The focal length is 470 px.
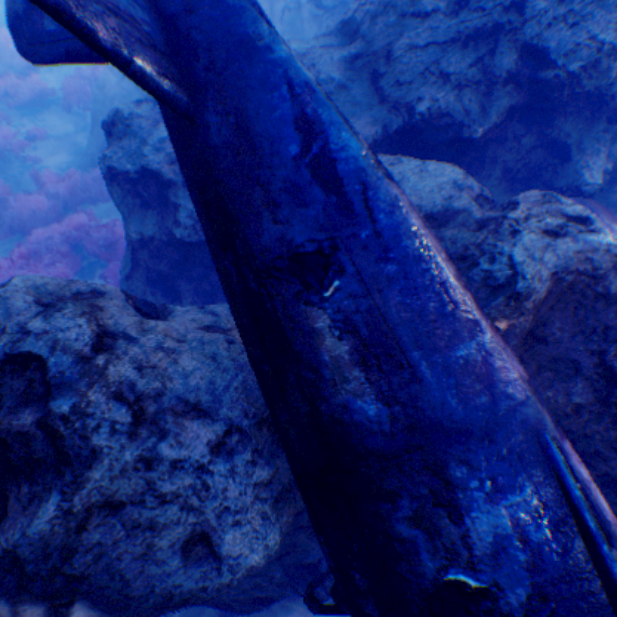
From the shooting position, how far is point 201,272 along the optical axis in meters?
6.27

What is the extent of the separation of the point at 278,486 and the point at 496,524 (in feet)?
4.39

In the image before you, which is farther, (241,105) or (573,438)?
(573,438)

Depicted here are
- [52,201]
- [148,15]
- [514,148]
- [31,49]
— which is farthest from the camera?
[52,201]

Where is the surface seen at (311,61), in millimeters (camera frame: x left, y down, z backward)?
(9, -2958, -6065)

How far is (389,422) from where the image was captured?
251 cm

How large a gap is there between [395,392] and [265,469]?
1077 mm

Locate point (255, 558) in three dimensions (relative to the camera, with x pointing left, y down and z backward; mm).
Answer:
(347, 1612, -2893)

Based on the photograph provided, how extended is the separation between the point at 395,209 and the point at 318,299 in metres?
0.68

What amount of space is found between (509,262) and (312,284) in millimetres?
1521

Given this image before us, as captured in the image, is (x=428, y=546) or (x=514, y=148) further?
(x=514, y=148)

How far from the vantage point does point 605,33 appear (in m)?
4.95

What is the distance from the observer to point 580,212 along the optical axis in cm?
400

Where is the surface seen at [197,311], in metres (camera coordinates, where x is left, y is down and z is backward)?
(1.00, 0.04, -4.13)

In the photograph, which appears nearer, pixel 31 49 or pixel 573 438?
pixel 573 438

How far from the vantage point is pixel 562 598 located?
2261 millimetres

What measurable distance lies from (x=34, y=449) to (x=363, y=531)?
77.9 inches

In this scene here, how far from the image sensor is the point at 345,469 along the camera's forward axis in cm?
259

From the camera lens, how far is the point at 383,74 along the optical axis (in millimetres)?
5620

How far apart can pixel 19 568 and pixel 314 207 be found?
2.72 meters

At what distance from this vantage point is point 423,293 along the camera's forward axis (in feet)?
8.70

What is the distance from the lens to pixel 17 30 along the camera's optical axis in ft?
13.5

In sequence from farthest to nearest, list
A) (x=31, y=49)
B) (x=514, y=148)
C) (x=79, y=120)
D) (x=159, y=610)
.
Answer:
(x=79, y=120) > (x=514, y=148) > (x=31, y=49) > (x=159, y=610)
